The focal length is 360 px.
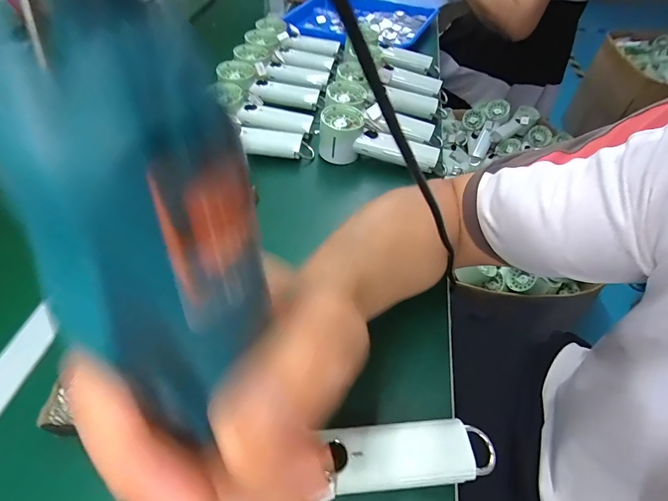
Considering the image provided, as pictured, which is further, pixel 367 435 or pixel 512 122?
pixel 512 122

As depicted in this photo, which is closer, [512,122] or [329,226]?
[329,226]

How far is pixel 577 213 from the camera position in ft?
0.784

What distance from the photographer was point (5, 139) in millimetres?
702

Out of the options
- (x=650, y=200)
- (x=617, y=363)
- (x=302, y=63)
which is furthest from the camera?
(x=302, y=63)

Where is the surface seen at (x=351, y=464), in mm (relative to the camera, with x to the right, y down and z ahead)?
(12, 150, 251)

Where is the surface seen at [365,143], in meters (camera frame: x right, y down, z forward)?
(0.045, -0.153, 0.508)

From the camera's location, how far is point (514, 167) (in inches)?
11.23

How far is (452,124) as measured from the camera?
3.650ft

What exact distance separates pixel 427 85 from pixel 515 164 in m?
0.411

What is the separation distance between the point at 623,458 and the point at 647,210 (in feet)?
0.629

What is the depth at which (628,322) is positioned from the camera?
250mm

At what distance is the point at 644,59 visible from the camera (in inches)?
55.76

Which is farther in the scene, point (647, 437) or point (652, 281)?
point (647, 437)

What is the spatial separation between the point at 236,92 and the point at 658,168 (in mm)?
548

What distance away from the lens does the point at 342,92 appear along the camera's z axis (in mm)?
572

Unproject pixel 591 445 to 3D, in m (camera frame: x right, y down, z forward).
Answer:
(0.211, 0.160, 0.293)

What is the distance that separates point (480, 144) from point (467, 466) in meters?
1.006

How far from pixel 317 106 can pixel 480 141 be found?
25.57 inches

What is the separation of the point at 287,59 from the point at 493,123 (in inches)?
24.40

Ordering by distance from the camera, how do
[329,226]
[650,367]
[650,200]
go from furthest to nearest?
[329,226] > [650,367] > [650,200]

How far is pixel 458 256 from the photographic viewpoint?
1.154ft

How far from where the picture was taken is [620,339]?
0.257 meters
